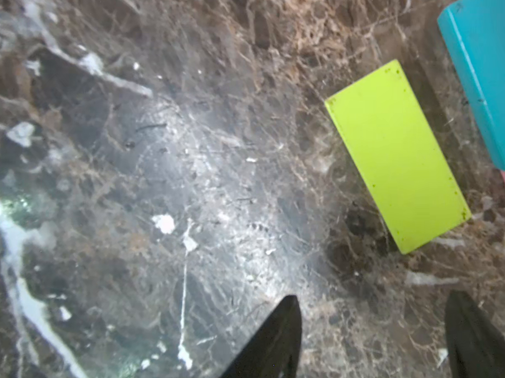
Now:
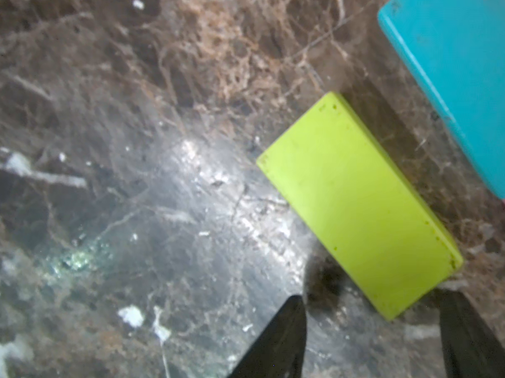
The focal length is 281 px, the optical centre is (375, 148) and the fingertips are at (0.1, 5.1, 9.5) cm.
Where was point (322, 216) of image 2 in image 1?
[368, 158]
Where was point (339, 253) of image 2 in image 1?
[376, 190]
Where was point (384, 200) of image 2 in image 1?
[420, 154]
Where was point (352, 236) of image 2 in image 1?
[389, 178]
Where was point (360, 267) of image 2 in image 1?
[390, 205]
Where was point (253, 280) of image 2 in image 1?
[286, 209]
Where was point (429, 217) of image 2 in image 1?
[452, 175]
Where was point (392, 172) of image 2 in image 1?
[431, 133]
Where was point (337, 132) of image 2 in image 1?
[395, 92]
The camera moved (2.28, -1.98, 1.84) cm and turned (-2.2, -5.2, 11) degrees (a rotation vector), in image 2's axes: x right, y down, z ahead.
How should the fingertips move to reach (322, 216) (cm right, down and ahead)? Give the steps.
Same point in image 1: (368, 158)
Lens distortion: small
Corrected for the turn = (368, 158) rotated by (2.2, 5.2, -11) degrees = (394, 146)
Shift in x = 394 - 322 = 72 px
Pixels from centre = 394 - 375 = 19 px
Depth = (focal length · move right - pixels from centre · move ahead) / shift = (281 · 2.28 - 19 · 1.84) / 72 = (640.68 - 34.96) / 72 = 605.72 / 72 = 8.4 cm
Right of the camera = (x - centre x) · depth / focal length = (322 - 375) · 8.4 / 281 = -1.6 cm
Down from the camera = (y - centre y) · depth / focal length = (216 - 148) · 8.4 / 281 = 2.0 cm
From the fingertips = (right, down, depth) - fingertips = (-1.6, 2.0, 8.4) - (0.1, 5.1, 9.5) = (-1.7, -3.1, -1.1) cm
If I closed now, would that point be between the fingertips? no
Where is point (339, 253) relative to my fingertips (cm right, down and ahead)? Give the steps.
Same point in image 1: (376, 190)
Lens distortion: small
Corrected for the turn = (376, 190) rotated by (2.2, 5.2, -11) degrees = (408, 176)
Shift in y = 176 - 253 = -77 px
Pixels from centre = 176 - 148 = 28 px
Depth = (focal length · move down - pixels from centre · move ahead) / shift = (281 · (-1.98) - 28 · 1.84) / (-77) = (-556.38 - 51.52) / (-77) = -607.9 / (-77) = 7.9 cm
Right of the camera ≈ -1.0 cm
Down from the camera ≈ 2.8 cm
From the fingertips = (right, down, depth) - fingertips = (-1.0, 2.8, 7.9) - (0.1, 5.1, 9.5) = (-1.1, -2.3, -1.6) cm
If I closed now, would that point be between the fingertips? no
